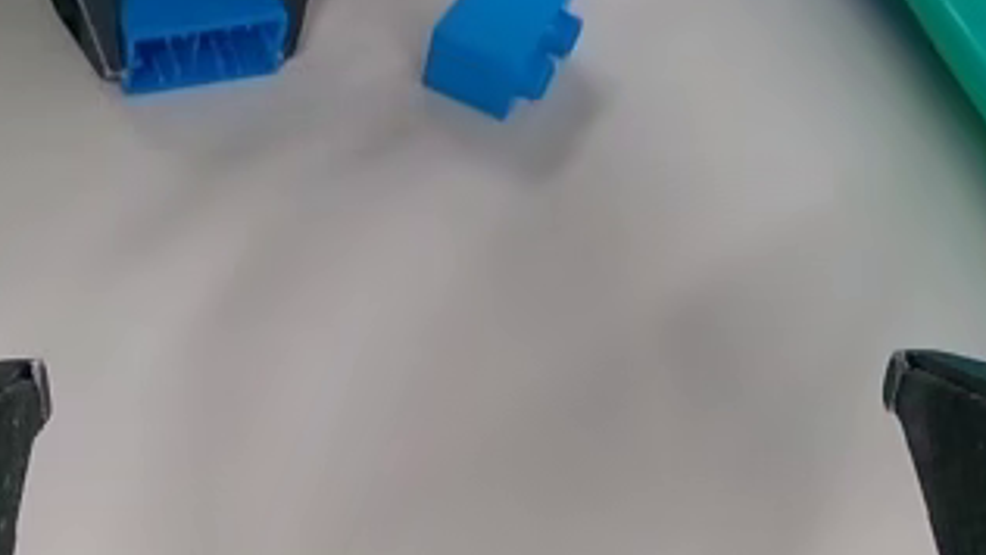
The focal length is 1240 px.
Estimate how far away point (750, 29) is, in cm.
28.2
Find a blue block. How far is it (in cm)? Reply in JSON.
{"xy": [201, 20], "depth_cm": 23.2}
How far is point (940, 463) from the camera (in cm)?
9.6
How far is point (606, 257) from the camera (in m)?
0.236
